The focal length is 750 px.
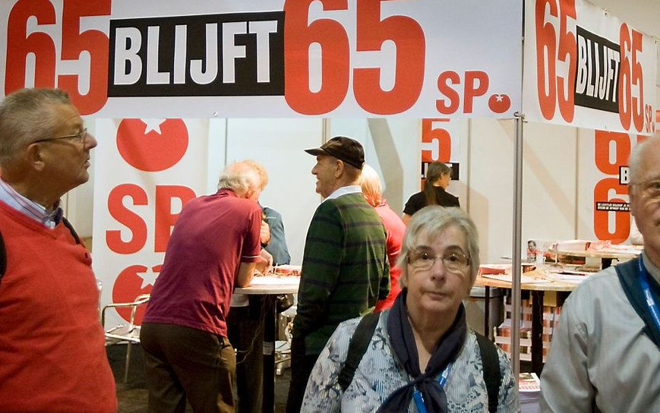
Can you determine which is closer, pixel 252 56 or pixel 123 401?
pixel 252 56

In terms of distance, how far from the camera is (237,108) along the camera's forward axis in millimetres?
3464

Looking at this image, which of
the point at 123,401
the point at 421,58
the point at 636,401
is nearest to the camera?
the point at 636,401

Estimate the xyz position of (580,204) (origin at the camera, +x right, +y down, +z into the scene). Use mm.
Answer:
(2576, -19, 7613)

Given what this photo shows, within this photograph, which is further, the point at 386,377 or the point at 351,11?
the point at 351,11

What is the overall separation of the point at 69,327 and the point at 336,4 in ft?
6.49

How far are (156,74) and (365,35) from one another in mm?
1045

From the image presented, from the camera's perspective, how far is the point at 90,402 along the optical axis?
6.14ft

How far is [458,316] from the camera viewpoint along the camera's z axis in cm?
193

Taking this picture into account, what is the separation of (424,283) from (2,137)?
112cm

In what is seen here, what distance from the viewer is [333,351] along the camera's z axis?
6.16 feet

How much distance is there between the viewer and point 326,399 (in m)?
1.86

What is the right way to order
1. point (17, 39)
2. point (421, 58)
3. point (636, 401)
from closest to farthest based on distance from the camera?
1. point (636, 401)
2. point (421, 58)
3. point (17, 39)

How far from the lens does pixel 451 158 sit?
7.54 metres

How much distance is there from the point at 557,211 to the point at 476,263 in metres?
5.90

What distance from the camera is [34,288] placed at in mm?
1765

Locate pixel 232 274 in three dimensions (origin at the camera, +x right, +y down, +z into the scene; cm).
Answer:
(-48, 34, 370)

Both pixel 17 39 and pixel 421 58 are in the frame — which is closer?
pixel 421 58

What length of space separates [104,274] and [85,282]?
4564mm

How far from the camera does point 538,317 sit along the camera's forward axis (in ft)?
17.2

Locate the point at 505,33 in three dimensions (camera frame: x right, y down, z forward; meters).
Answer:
(0.73, -0.71, 3.06)

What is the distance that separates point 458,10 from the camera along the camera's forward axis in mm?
3117

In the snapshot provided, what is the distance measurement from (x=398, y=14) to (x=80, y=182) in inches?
67.1
